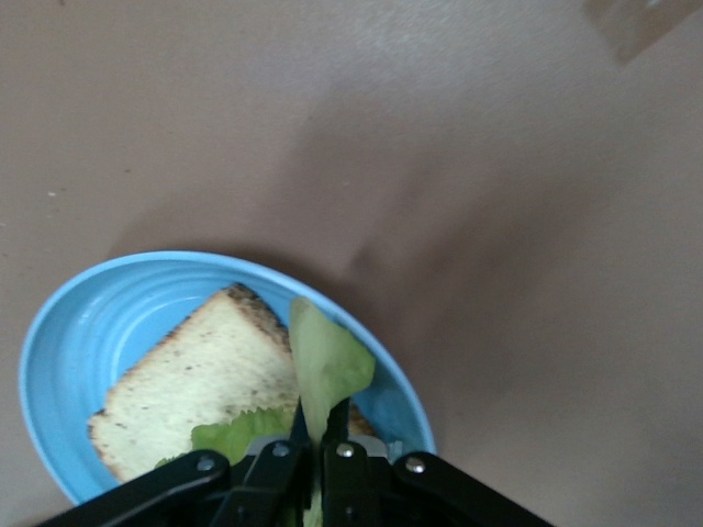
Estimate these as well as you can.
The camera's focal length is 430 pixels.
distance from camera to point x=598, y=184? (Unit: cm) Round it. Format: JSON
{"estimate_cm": 15}
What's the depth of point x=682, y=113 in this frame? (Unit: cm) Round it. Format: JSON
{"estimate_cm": 14}
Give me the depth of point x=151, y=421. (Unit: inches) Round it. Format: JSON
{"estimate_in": 8}
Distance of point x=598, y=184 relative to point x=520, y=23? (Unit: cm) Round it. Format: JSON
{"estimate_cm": 6}
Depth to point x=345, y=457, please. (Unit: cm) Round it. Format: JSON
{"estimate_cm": 11}
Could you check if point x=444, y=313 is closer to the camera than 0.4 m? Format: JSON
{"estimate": true}
